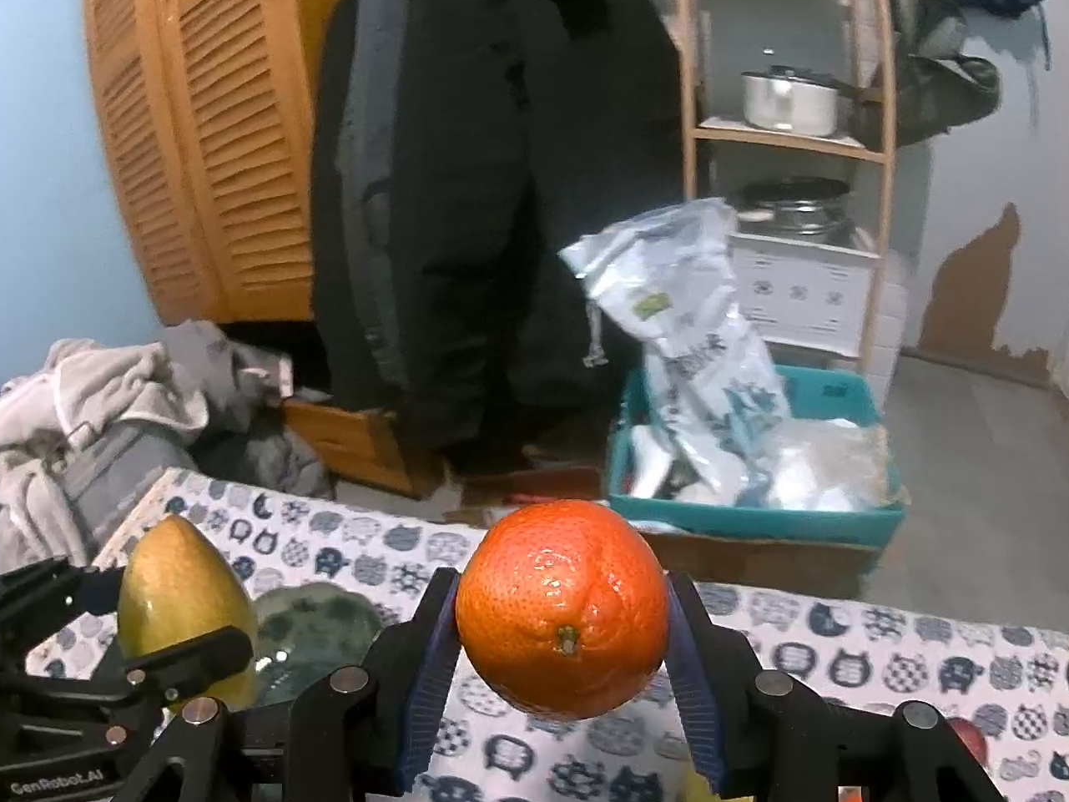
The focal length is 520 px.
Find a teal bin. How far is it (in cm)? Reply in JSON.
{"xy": [819, 395], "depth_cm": 67.6}
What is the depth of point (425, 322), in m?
0.594
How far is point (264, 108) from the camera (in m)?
0.565
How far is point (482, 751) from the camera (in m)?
0.328
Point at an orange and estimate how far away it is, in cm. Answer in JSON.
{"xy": [560, 599], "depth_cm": 8.5}
